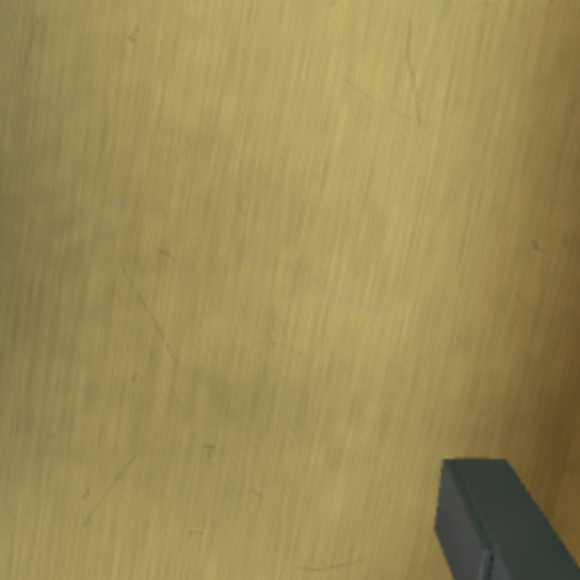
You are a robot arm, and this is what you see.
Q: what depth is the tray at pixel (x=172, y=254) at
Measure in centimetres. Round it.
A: Approximately 16 cm.
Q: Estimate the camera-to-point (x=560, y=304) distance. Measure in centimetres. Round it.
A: Approximately 18 cm.
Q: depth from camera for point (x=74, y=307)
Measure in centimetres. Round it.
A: Approximately 16 cm.
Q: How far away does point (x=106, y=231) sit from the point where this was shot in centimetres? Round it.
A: Approximately 16 cm.
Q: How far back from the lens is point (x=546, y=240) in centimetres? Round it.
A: Approximately 18 cm.
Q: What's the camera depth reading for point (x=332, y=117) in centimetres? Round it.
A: Approximately 16 cm.
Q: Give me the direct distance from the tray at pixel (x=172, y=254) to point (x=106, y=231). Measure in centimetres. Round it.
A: Approximately 1 cm.
